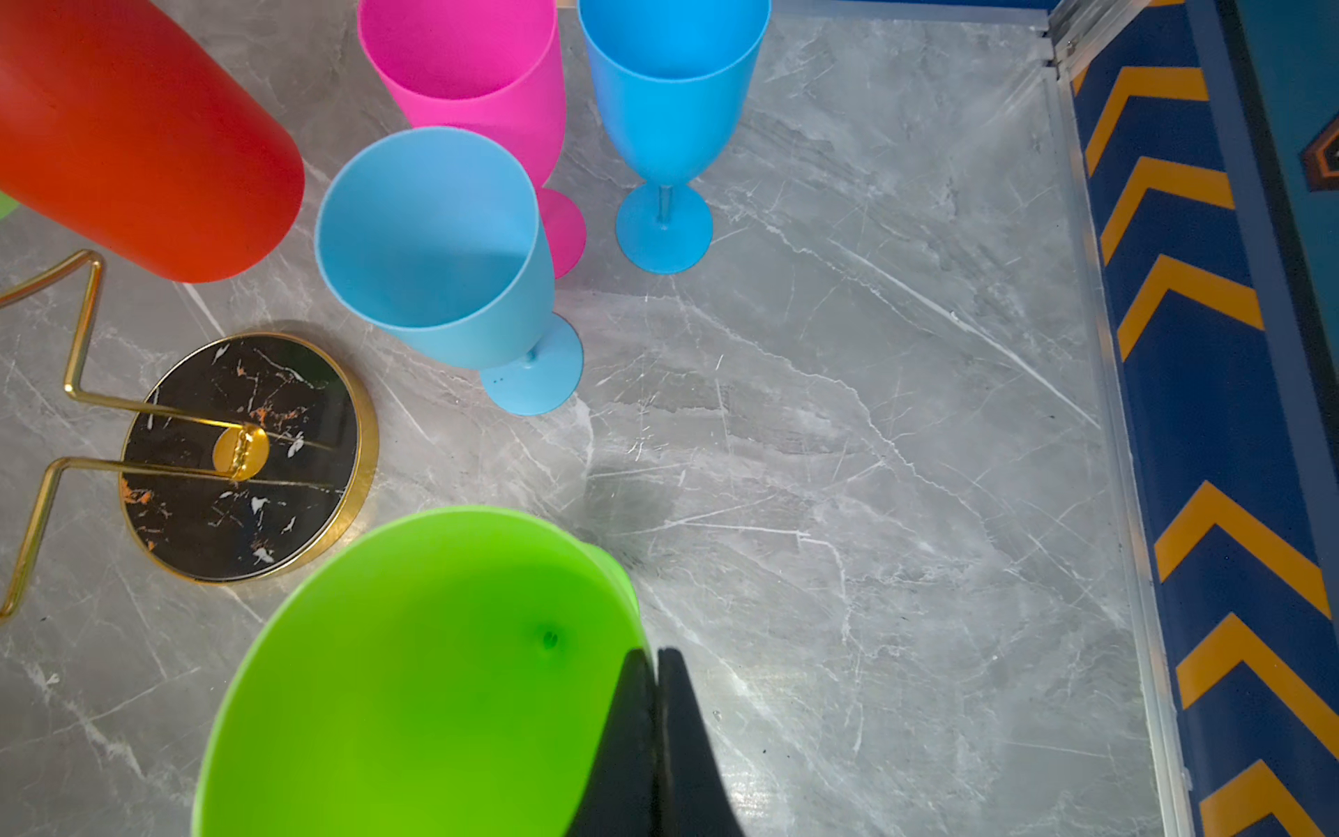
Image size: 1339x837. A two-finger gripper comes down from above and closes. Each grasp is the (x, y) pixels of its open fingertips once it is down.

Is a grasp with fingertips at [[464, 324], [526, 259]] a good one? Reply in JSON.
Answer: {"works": false, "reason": "too_narrow"}

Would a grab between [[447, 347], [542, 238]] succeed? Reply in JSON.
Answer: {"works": false, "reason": "too_narrow"}

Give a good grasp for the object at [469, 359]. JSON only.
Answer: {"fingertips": [[427, 377], [559, 211]]}

